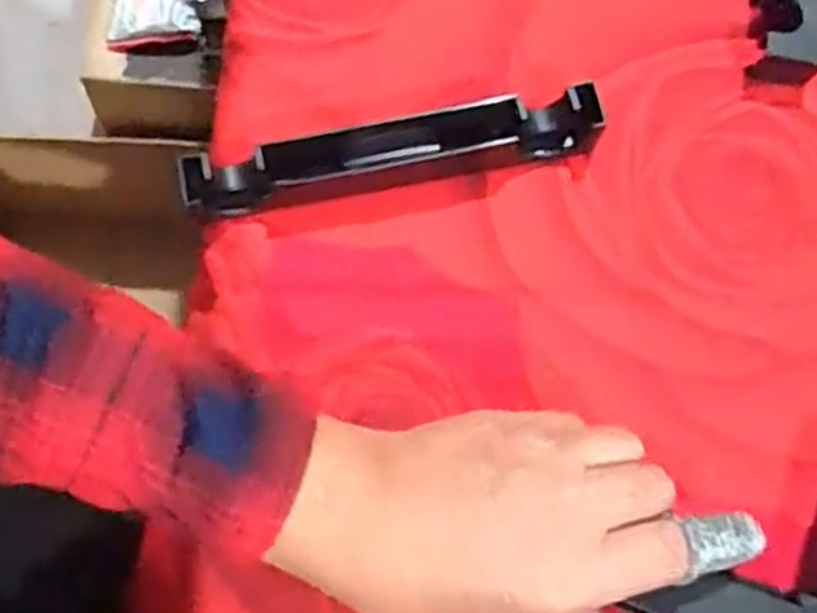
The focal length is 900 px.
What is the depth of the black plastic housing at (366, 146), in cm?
42.8
